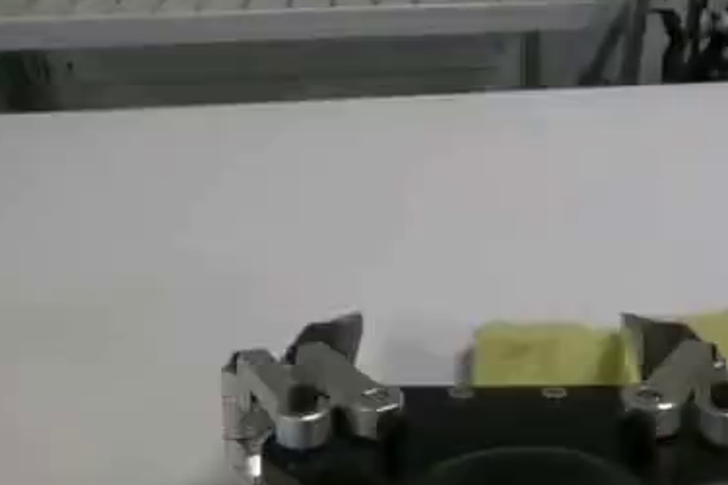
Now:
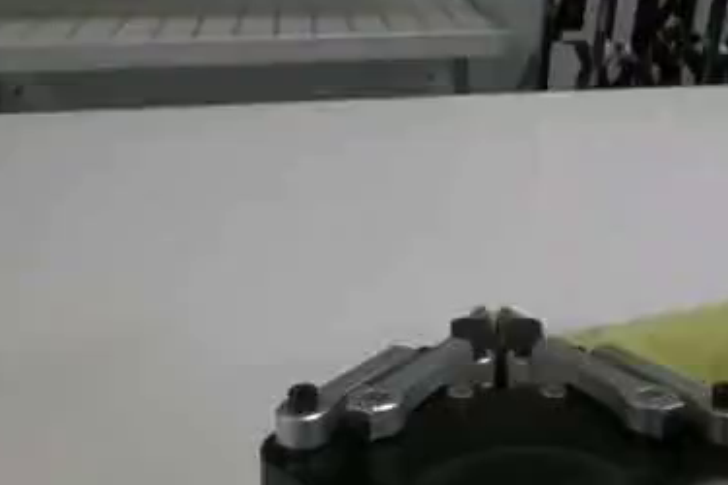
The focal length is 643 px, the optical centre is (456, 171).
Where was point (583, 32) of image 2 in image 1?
[671, 0]
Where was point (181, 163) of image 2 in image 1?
[207, 185]
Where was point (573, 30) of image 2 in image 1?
out of view
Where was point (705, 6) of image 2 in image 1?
out of view
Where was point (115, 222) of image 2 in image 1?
[115, 275]
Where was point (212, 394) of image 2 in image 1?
out of view
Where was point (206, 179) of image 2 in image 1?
[237, 209]
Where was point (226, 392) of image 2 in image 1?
out of view
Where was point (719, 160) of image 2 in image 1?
out of view
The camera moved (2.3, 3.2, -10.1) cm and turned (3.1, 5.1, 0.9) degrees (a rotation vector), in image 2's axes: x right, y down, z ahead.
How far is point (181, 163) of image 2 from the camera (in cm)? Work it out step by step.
Match in image 1: (207, 185)
Lens distortion: small
Without the rotation = (207, 185) rotated by (-3.1, -5.1, -0.9) degrees = (138, 226)
Parallax in y = 226 - 163 = 63 px
Pixels from centre = 226 - 171 = 55 px
Depth = (focal length × move down - pixels from centre × move ahead) / parallax = (643 × 3.2 - 55 × (-10.1)) / 63 = (2057.6 - (-555.5)) / 63 = 2613.1 / 63 = 41.5 cm
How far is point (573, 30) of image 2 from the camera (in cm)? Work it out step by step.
Match in image 1: out of view, so can't triangulate
Depth by eye ≈ 124.5 cm
